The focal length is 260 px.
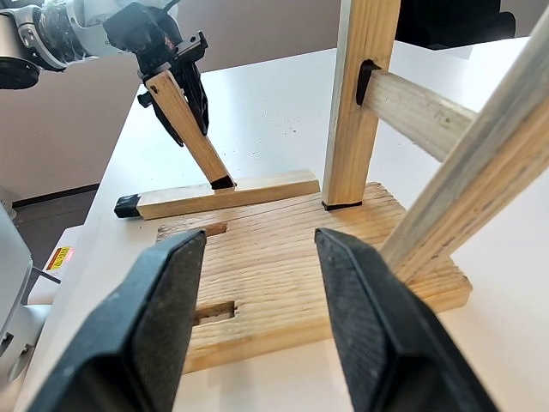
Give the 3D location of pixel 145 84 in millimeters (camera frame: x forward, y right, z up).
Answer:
(258, -124, 135)

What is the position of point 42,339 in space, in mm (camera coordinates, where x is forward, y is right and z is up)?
(214, -189, -98)

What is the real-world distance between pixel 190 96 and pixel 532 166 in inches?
10.65

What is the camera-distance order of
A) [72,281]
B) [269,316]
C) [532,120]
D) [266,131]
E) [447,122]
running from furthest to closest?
1. [266,131]
2. [72,281]
3. [269,316]
4. [447,122]
5. [532,120]

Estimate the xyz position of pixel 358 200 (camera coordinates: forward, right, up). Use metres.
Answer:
(0.242, 0.082, 0.019)

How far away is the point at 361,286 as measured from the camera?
65mm

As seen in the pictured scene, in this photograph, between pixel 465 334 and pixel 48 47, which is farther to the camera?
pixel 48 47

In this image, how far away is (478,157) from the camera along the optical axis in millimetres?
102

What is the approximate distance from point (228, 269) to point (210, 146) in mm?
133

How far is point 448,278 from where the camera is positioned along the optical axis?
0.601ft

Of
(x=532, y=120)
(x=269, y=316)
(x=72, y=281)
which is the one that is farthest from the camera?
(x=72, y=281)

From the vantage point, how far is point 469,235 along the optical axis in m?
0.136

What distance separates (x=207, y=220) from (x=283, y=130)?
24.9 centimetres

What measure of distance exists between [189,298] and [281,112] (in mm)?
472

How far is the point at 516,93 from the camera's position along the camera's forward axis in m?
0.087

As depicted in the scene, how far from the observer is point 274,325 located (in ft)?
0.570

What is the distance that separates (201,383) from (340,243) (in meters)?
0.153

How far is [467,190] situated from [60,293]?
325mm

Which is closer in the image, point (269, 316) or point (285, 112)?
point (269, 316)

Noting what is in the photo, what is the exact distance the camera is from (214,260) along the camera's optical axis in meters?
0.221

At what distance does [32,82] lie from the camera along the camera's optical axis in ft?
0.974

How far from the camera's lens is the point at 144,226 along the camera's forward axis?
0.999 feet

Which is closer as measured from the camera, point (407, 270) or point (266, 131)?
point (407, 270)
